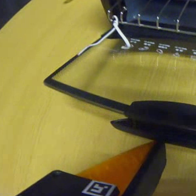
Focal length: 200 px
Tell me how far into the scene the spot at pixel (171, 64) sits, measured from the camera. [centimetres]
Its depth is about 23.1 cm.
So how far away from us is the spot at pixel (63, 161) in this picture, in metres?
Depth: 0.228 m.
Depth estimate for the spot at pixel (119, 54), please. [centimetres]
Estimated at 27.1 cm.
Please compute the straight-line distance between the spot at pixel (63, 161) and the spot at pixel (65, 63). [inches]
They're about 6.0 in apart.
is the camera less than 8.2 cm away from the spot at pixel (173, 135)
No.
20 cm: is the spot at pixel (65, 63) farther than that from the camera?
Yes.
